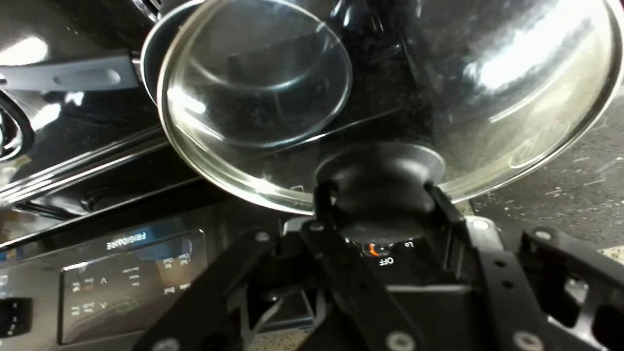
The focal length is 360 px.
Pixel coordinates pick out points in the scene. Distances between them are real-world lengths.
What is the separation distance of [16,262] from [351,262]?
625 millimetres

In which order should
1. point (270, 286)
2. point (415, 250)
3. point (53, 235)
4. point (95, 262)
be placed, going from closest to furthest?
point (270, 286) < point (415, 250) < point (95, 262) < point (53, 235)

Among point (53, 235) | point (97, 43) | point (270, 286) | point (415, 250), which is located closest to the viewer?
point (270, 286)

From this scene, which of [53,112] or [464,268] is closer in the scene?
[464,268]

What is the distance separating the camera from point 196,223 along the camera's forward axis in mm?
411

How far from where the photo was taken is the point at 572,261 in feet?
0.347

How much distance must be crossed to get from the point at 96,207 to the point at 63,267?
211 millimetres

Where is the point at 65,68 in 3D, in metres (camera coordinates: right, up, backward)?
(-0.215, 0.093, -0.308)

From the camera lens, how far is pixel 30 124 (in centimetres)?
49.7

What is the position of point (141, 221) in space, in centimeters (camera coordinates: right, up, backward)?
(-21.9, -5.6, -45.3)

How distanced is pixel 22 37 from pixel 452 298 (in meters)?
0.494

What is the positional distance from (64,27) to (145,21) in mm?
86

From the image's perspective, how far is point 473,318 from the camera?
8.6 cm

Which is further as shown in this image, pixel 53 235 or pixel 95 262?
pixel 53 235

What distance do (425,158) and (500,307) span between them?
81 millimetres

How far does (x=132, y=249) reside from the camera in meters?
0.440

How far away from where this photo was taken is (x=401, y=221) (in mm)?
139

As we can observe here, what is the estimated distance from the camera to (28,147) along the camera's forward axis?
21.17 inches

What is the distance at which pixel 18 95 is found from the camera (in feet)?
1.484

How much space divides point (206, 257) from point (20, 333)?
30.5cm

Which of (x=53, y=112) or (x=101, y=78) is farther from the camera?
(x=53, y=112)

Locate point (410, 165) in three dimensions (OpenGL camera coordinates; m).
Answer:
(0.039, 0.004, -0.147)

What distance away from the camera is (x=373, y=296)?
0.084 metres
